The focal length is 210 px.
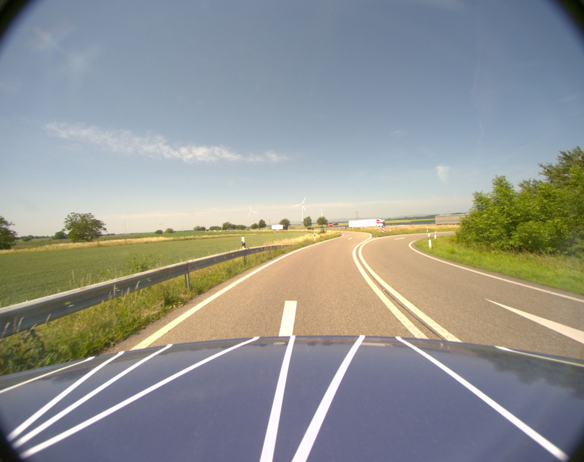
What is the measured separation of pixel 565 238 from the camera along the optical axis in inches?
394

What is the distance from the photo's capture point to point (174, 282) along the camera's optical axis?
186 inches

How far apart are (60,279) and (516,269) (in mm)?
30850

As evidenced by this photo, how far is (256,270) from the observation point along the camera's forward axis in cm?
860

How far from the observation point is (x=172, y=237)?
64.8 meters

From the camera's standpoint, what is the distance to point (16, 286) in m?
16.2

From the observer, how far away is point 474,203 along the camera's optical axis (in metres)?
12.5

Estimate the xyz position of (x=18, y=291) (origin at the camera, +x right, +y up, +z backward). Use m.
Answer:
(-19.86, -4.21, -14.82)

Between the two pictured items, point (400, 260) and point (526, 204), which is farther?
point (526, 204)

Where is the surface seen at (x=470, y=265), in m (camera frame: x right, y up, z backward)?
(7.43, -1.33, -8.58)

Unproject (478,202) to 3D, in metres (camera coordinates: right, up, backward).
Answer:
(11.37, 1.90, -12.56)

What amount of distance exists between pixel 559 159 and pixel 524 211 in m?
12.9

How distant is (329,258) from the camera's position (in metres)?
11.7

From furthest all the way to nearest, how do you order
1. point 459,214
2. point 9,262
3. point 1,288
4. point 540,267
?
point 459,214
point 9,262
point 1,288
point 540,267

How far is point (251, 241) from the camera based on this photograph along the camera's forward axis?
51161 mm

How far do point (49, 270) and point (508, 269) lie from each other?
127 feet

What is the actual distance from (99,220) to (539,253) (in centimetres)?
10128

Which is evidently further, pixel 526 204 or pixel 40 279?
pixel 40 279

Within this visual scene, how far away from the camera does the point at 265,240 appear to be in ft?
176

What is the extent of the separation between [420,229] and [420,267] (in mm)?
44702

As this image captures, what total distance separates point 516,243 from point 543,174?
12.8 meters

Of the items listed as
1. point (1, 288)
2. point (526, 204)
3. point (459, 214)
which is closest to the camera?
point (526, 204)

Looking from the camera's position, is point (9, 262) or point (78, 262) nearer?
point (78, 262)
